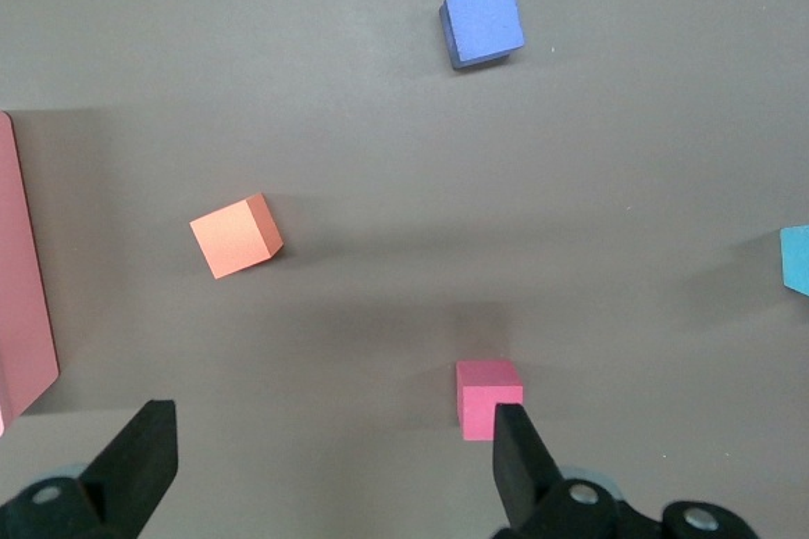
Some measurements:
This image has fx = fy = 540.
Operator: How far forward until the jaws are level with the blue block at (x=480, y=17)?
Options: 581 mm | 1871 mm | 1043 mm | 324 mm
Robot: 324 mm
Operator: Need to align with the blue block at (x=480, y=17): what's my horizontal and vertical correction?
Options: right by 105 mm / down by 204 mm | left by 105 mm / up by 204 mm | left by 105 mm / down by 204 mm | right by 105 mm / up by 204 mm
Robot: right by 105 mm / up by 204 mm
